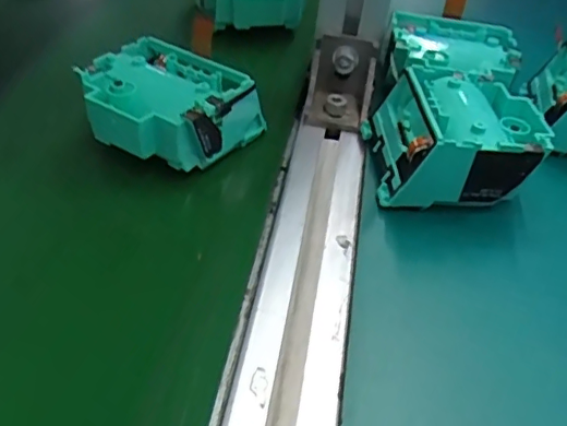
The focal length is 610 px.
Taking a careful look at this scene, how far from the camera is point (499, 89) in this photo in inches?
12.87

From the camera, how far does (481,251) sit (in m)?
0.288

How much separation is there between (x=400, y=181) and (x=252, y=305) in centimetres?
9.4

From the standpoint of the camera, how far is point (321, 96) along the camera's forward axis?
368 mm

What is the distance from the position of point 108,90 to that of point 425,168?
6.27 inches

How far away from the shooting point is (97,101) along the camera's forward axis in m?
0.292

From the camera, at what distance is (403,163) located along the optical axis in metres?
0.293

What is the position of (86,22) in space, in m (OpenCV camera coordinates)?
(-0.331, -0.320, 1.021)

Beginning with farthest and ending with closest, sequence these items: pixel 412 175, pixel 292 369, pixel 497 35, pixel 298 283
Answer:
1. pixel 497 35
2. pixel 412 175
3. pixel 298 283
4. pixel 292 369

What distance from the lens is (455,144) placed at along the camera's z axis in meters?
0.270

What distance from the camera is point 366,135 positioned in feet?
1.109

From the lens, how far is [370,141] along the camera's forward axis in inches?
13.25

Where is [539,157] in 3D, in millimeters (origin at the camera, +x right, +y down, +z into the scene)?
(117, -25, 278)

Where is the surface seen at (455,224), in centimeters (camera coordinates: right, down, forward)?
(8.3, 0.6, 29.5)

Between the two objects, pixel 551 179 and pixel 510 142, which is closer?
pixel 510 142

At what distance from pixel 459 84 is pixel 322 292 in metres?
0.144

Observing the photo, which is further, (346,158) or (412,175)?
(346,158)

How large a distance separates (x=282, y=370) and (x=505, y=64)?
0.226 metres

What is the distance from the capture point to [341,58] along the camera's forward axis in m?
0.356

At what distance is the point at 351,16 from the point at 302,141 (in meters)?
0.084

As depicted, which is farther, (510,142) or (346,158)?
(346,158)

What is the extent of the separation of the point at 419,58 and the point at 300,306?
0.571ft

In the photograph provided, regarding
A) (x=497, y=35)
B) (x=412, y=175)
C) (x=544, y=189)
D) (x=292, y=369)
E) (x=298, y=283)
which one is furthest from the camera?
(x=497, y=35)
